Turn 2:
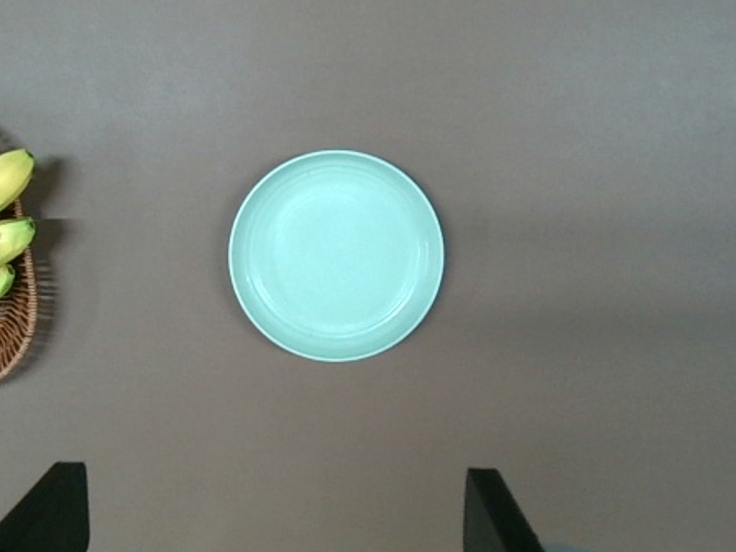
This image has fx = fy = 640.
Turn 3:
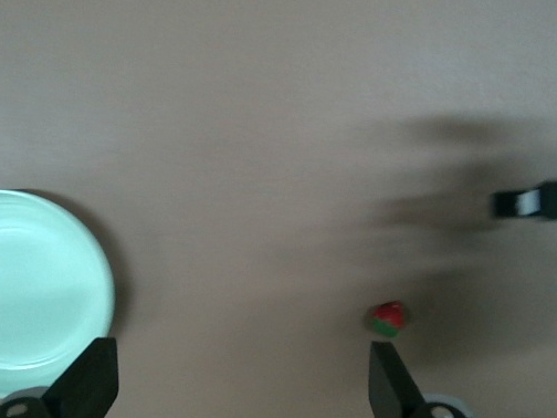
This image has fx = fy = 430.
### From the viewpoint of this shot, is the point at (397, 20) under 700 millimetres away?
Yes.

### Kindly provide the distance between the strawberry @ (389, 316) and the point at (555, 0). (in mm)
Looks like 362 millimetres.

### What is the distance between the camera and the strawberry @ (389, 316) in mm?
The depth is 436 millimetres.

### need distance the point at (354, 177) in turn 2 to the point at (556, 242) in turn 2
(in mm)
It's about 204 millimetres.

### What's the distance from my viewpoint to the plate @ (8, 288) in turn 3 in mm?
Somewhere near 410 millimetres.

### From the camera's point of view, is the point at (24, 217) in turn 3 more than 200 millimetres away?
Yes.

